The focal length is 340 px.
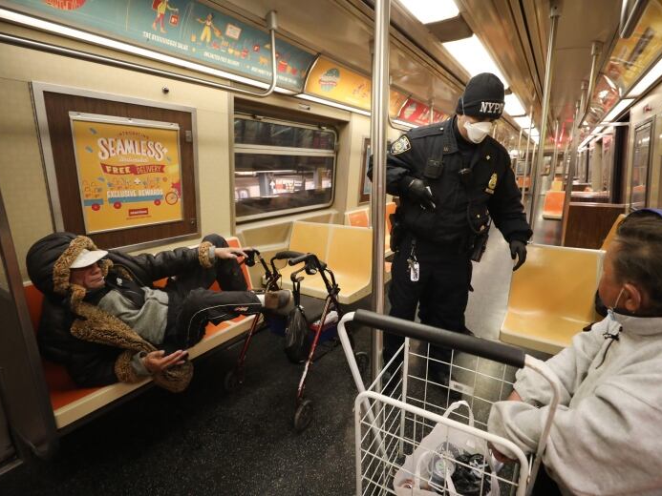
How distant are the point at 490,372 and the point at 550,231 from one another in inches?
285

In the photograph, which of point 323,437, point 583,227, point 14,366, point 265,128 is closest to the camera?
point 14,366

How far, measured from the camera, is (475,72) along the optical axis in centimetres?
430

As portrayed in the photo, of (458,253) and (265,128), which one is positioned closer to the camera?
(458,253)

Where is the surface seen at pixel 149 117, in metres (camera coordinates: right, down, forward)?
(-1.38, -1.00, 2.67)

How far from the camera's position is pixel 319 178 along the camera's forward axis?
5.02 m

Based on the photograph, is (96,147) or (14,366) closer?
(14,366)

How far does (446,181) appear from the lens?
2114 millimetres

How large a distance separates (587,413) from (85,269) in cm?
222

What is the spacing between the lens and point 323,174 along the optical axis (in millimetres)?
5061

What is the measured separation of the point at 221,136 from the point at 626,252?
314cm

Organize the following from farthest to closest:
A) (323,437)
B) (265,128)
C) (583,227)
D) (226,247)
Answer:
(583,227) > (265,128) > (226,247) > (323,437)

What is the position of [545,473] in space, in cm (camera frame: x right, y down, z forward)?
(70, 73, 109)

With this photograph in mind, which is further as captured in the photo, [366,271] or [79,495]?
[366,271]

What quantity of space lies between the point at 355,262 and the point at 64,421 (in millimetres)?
2533

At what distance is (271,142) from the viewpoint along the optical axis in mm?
4143

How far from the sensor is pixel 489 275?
5.27 metres

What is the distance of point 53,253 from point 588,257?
3318mm

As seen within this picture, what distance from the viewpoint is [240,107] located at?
3.63 metres

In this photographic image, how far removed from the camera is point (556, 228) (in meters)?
8.81

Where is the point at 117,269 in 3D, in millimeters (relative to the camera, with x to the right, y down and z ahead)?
(-1361, 138, 2246)

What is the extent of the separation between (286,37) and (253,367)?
3011mm

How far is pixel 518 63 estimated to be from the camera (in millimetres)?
4386
